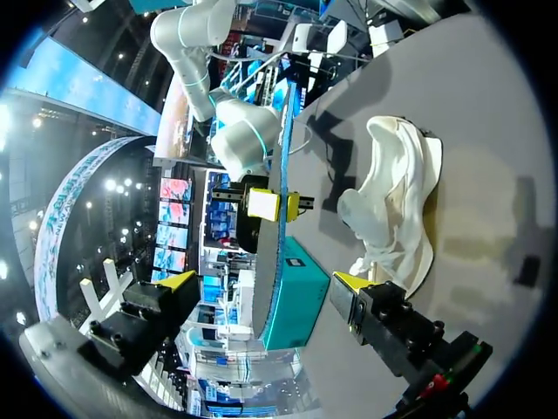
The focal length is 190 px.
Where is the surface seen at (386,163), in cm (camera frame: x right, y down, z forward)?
(17.6, -7.0, 24.1)

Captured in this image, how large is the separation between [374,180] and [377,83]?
0.939 ft

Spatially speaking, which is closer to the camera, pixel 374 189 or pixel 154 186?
pixel 374 189

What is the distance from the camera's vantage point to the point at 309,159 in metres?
0.72

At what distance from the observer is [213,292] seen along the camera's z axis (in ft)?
18.66

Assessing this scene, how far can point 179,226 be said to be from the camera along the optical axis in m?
6.06

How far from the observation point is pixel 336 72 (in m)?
1.80

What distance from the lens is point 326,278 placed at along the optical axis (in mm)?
467

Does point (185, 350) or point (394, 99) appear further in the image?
point (185, 350)

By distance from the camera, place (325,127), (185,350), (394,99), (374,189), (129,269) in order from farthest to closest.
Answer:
(129,269) → (185,350) → (325,127) → (394,99) → (374,189)

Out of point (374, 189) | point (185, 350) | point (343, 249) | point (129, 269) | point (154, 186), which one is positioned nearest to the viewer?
point (374, 189)

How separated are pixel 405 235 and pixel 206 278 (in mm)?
6844

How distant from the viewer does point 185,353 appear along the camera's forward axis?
3.95 metres

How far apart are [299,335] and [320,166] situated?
1.881ft

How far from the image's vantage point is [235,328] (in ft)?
14.47

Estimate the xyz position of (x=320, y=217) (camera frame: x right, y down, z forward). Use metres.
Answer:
(0.152, 0.028, 0.579)

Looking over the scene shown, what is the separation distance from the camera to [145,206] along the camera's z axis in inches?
219.05

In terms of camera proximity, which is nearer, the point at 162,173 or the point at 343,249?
the point at 343,249

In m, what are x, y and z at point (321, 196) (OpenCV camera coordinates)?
(0.157, -0.039, 0.585)

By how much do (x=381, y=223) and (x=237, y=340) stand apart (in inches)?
221.97

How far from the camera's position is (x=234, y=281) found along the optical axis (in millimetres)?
5765

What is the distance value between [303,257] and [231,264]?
20.230 ft

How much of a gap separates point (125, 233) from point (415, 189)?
666.5 cm
